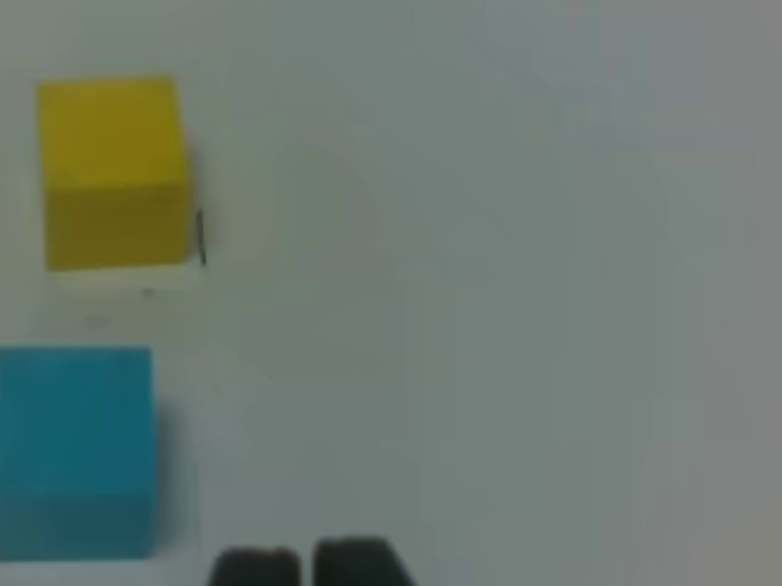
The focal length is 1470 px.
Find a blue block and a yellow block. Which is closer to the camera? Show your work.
Blue block: pixel (69, 449), depth ~ 35.1 cm
Yellow block: pixel (111, 165), depth ~ 40.1 cm
Depths: 35.1 < 40.1
Answer: blue block
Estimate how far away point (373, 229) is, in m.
0.45
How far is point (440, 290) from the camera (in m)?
0.43
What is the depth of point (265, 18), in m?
0.50
